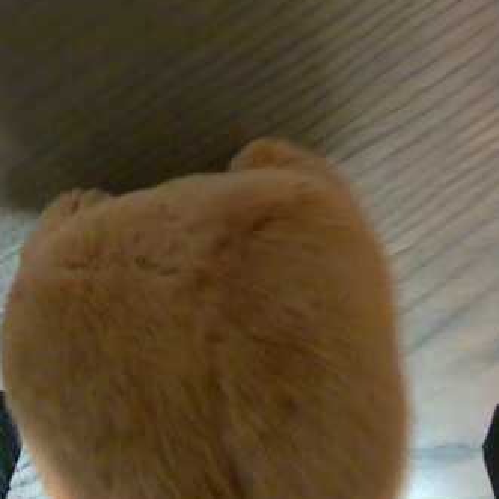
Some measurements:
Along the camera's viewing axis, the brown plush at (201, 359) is 7.6 cm out.
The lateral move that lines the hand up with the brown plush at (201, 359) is 0.7 cm to the left.
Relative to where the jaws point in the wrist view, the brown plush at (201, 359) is 2.5 cm up.
